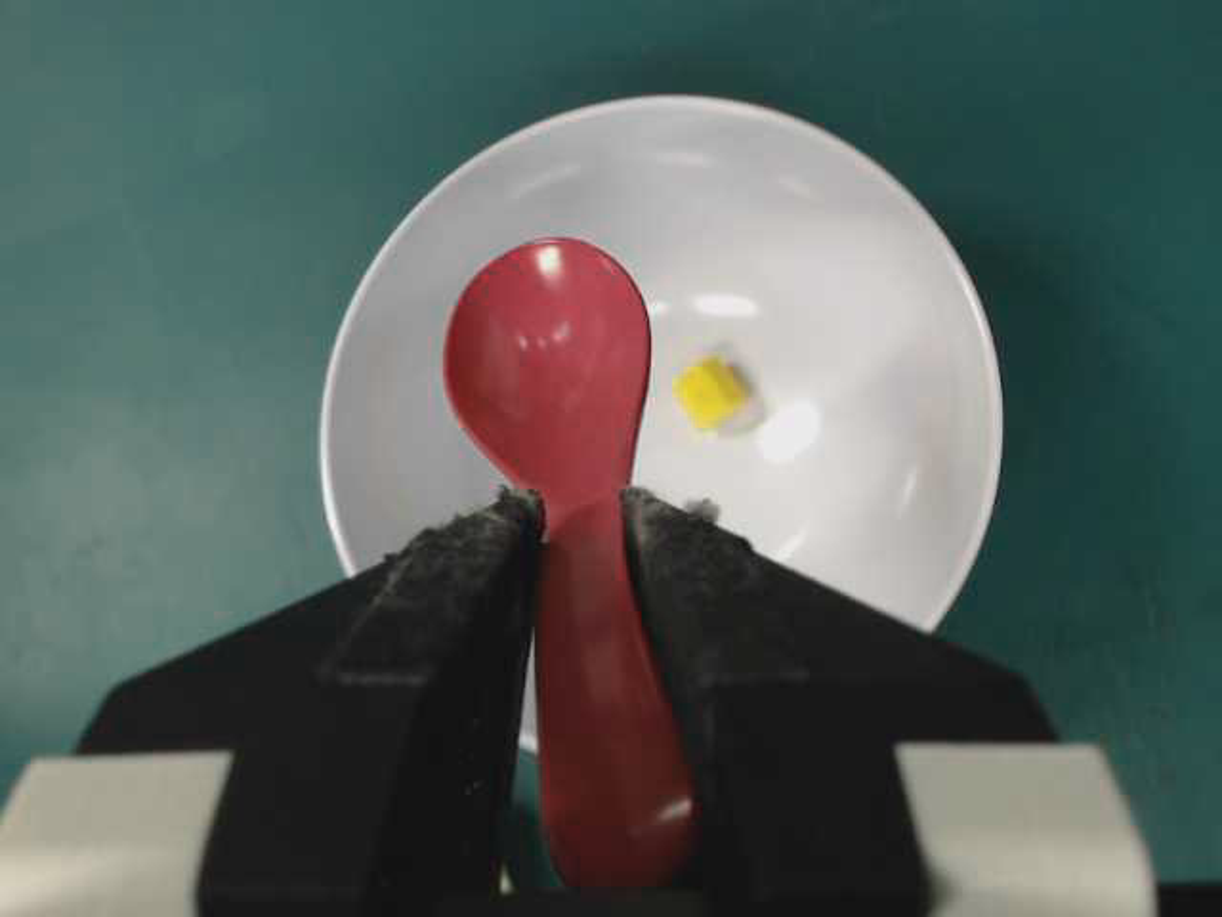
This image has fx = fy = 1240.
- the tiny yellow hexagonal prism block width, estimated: 1.6 cm
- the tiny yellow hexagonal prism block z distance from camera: 31.7 cm
